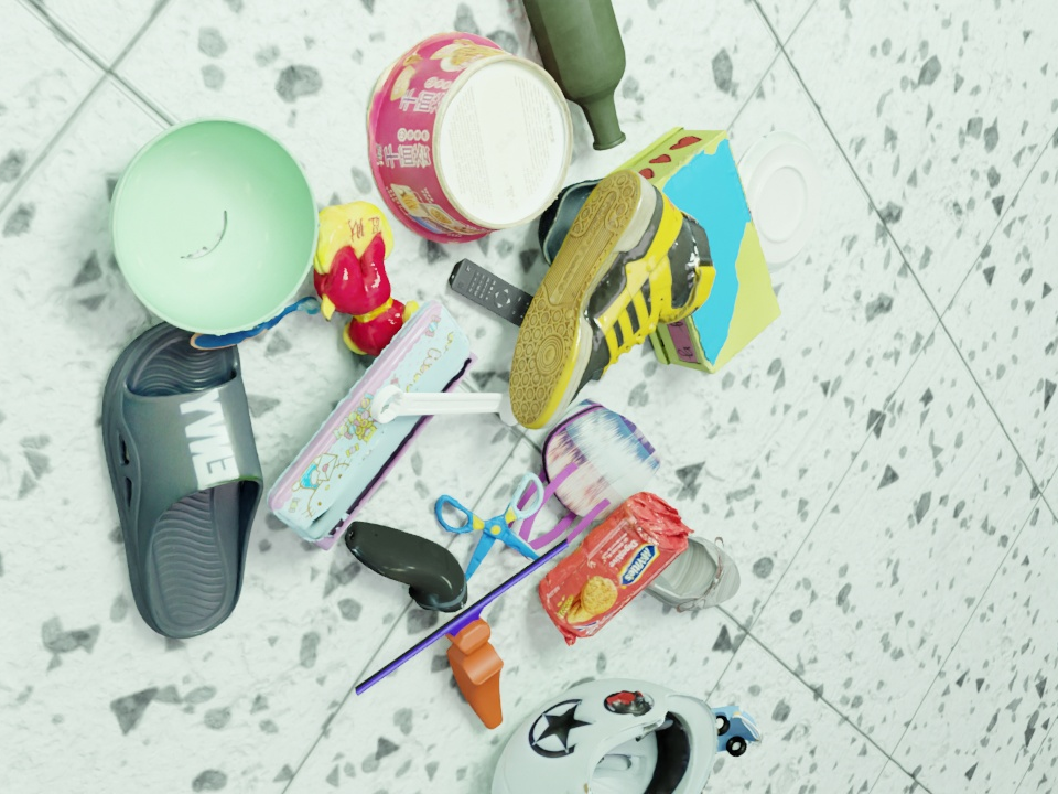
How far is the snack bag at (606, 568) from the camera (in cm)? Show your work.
Edges: (551, 620), (673, 507)
Actual size across the view ~ 16.9 cm
Size in the image = sqrt((673 - 551)**2 + (620 - 507)**2) = 166 px
Focal length ~ 1010 px
Distance from the camera = focal length * actual size / size in the image = 1010 * 16.9 / 166 = 102.8 cm
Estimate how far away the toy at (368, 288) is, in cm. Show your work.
Edges: (325, 207), (377, 355)
Actual size across the view ~ 12.8 cm
Size in the image = sqrt((377 - 325)**2 + (355 - 207)**2) = 157 px
Distance from the camera = focal length * actual size / size in the image = 1010 * 12.8 / 157 = 82.3 cm
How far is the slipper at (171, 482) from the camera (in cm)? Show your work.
Edges: (155, 326), (213, 630)
Actual size across the view ~ 23.7 cm
Size in the image = sqrt((213 - 155)**2 + (630 - 326)**2) = 309 px
Distance from the camera = focal length * actual size / size in the image = 1010 * 23.7 / 309 = 77.5 cm
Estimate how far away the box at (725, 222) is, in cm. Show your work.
Edges: (658, 137), (723, 365)
Actual size across the view ~ 23.9 cm
Size in the image = sqrt((723 - 658)**2 + (365 - 137)**2) = 237 px
Distance from the camera = focal length * actual size / size in the image = 1010 * 23.9 / 237 = 101.9 cm
